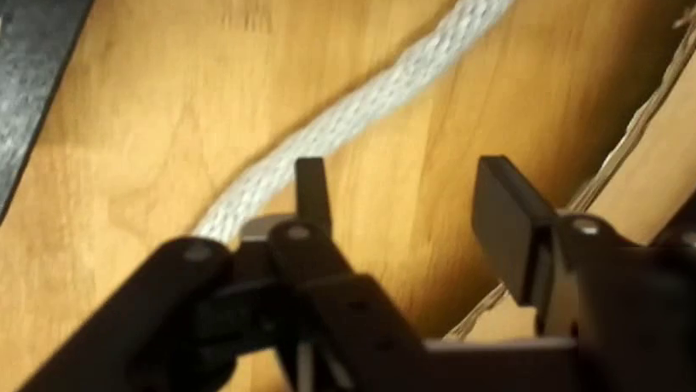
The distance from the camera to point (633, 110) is 33 cm.
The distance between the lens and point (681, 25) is 32 cm.
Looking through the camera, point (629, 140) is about 29 cm away.
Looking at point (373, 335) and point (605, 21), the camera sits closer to point (373, 335).
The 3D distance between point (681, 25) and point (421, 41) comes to 14 cm.
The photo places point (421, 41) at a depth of 28 cm.
